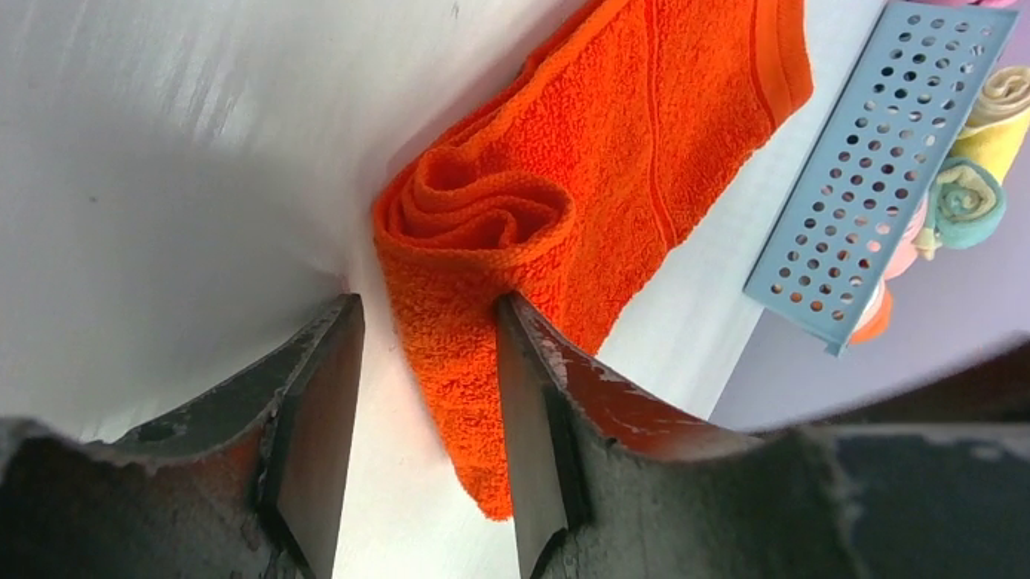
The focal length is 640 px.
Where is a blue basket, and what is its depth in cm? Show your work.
Position in the image: (934, 45)
Edges: (794, 321), (953, 8)
Size in pixels = sqrt((953 - 794)^2 + (321 - 8)^2) = 351 px
Actual size: about 26.9 cm
Distance = focal length * actual size / size in pixels = 640 * 26.9 / 351 = 49.0 cm
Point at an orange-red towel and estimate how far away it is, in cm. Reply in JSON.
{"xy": [545, 204], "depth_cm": 14.4}
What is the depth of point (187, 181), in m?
0.106
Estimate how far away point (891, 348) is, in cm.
66.4
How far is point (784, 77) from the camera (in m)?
0.263
